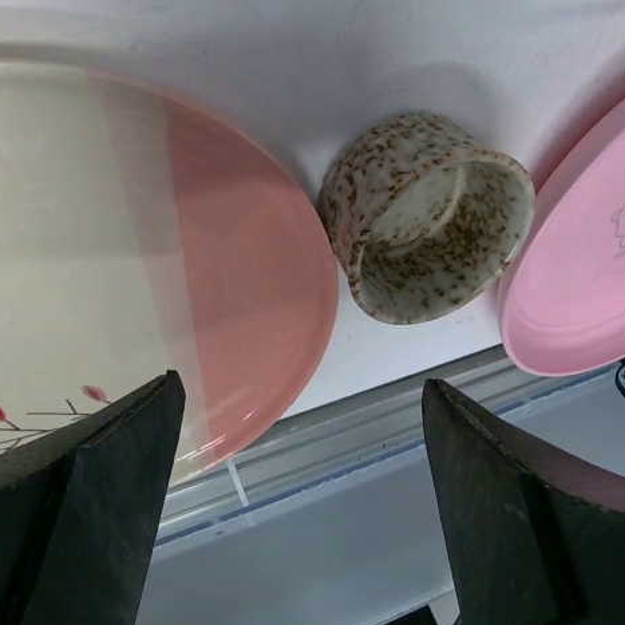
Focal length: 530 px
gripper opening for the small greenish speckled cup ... 66 millimetres.
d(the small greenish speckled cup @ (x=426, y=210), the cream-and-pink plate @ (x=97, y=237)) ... 125 millimetres.
